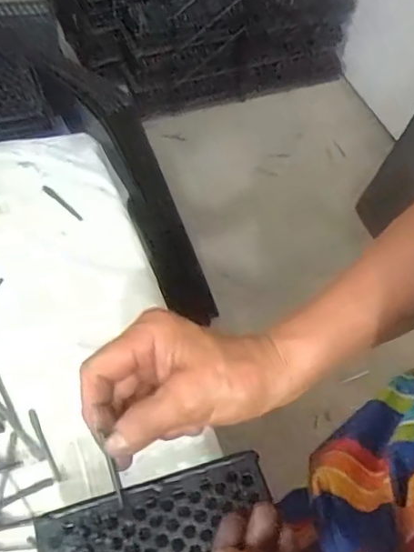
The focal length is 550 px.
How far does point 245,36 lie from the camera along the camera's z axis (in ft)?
5.19

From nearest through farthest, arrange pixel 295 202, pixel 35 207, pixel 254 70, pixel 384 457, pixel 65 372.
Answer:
pixel 384 457
pixel 65 372
pixel 35 207
pixel 295 202
pixel 254 70

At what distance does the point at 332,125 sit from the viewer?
5.301 feet

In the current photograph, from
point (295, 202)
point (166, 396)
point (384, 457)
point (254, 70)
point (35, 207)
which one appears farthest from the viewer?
point (254, 70)

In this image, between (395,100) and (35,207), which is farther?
(395,100)

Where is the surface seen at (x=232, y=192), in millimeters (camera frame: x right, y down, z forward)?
(66, -216, 1447)

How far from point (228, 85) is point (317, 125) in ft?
0.92

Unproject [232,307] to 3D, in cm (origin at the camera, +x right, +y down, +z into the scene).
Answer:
(5.7, 7.2, 124.3)

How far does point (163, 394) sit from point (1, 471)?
0.20m

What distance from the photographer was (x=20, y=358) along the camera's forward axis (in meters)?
0.48

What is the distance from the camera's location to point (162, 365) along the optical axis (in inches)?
11.89

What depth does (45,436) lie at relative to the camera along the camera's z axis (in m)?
0.44

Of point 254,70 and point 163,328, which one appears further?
point 254,70

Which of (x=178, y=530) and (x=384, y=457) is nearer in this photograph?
(x=178, y=530)

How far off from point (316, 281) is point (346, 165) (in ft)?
1.30

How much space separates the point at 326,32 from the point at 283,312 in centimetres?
92.0

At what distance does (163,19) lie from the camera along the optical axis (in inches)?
59.81

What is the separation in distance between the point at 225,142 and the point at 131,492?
4.303ft

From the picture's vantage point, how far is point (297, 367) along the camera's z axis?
312 mm

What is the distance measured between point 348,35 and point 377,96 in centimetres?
20.9

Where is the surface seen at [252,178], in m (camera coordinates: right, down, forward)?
(0.120, -0.257, 1.486)

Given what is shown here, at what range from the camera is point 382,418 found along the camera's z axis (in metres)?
0.46

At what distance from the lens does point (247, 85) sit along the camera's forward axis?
64.80 inches
